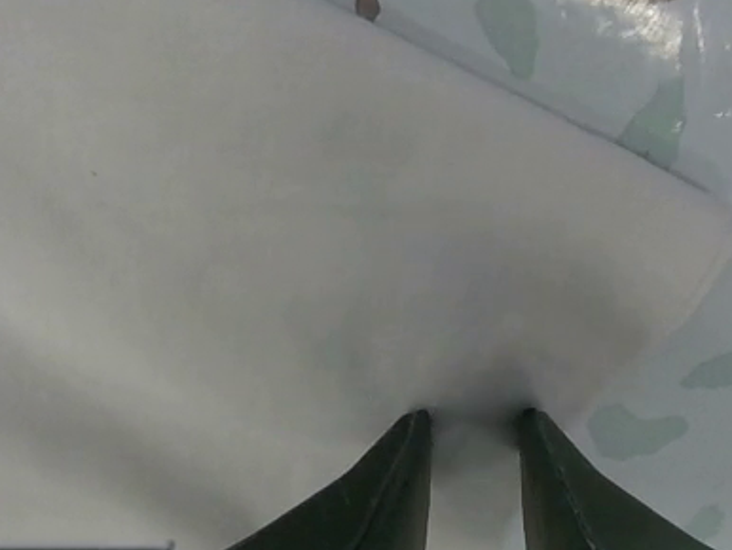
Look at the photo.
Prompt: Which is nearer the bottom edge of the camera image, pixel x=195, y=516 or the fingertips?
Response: pixel x=195, y=516

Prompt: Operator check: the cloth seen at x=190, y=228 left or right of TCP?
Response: left

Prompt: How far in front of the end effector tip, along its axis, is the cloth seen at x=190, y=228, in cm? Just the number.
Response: 1.3

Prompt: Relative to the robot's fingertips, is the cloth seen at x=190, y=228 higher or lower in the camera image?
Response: higher

